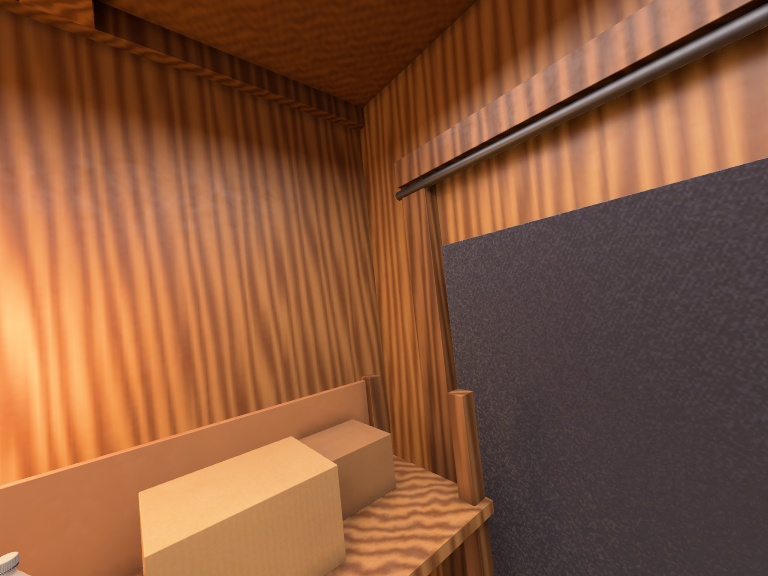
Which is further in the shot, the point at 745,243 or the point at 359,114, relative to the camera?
the point at 359,114

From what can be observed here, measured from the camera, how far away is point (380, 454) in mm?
794

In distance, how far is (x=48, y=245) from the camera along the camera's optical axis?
0.800 metres

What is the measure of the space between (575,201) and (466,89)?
21.53 inches

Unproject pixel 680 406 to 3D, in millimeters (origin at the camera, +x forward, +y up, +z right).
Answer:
(588, -224, 560)

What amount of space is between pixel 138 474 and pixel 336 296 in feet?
2.719

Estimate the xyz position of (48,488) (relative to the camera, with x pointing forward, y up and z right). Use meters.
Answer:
(0.559, -0.360, -0.602)

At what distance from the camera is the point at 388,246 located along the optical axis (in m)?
1.387

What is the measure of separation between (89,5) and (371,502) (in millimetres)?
1456

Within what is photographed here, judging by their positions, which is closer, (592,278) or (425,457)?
(592,278)

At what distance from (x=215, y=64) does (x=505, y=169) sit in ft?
3.413

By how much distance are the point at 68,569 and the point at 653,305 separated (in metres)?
1.199

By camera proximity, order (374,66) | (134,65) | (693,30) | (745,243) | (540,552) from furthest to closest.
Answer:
1. (374,66)
2. (134,65)
3. (540,552)
4. (693,30)
5. (745,243)

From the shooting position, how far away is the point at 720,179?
0.536 meters

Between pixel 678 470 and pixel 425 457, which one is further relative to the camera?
pixel 425 457

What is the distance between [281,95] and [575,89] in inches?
40.19

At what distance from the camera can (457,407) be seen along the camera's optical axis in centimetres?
73.6

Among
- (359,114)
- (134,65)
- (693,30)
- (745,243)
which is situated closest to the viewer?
(745,243)

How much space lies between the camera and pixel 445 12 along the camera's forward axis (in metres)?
1.031

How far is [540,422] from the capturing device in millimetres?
790

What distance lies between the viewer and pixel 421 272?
1.153m

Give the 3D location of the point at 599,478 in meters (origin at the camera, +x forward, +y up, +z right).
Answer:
(0.695, -0.426, 0.481)

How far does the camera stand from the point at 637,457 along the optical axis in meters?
0.641
